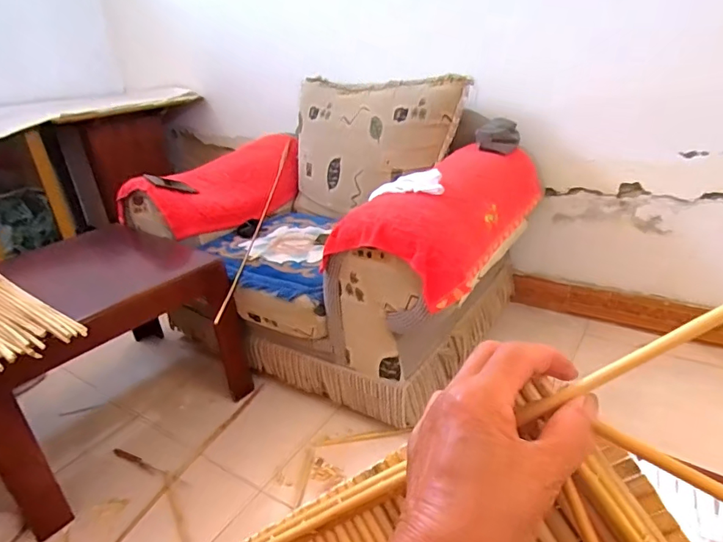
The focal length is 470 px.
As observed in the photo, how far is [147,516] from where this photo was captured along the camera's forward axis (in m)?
1.018

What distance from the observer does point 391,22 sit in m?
2.283

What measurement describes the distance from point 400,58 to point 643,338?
65.40 inches

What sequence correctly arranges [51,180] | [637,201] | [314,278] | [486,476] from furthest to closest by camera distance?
[51,180]
[637,201]
[314,278]
[486,476]

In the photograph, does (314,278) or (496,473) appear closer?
(496,473)

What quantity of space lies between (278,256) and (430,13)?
1.522 m

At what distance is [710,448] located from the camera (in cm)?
100.6

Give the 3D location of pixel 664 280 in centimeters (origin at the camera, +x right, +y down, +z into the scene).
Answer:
(86.7, 2.7, 135.2)

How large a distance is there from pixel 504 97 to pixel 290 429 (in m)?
1.433

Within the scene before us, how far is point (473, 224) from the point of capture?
40.54 inches

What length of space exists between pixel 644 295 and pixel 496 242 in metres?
0.604

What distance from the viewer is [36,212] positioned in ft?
5.973

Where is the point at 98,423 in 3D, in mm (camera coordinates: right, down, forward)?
(-780, 454, 1399)

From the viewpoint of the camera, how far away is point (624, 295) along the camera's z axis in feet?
4.689

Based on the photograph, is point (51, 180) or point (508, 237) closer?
point (508, 237)

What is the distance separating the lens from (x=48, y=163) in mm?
1663

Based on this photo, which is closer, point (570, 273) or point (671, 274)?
point (671, 274)

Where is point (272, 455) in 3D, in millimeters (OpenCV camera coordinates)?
(-256, 528, 1353)

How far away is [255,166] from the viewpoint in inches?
62.18

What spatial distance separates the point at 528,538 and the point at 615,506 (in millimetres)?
55

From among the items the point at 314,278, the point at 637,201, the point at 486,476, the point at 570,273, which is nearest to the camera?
the point at 486,476

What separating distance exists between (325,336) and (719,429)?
889 mm

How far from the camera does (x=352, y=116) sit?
4.785 ft
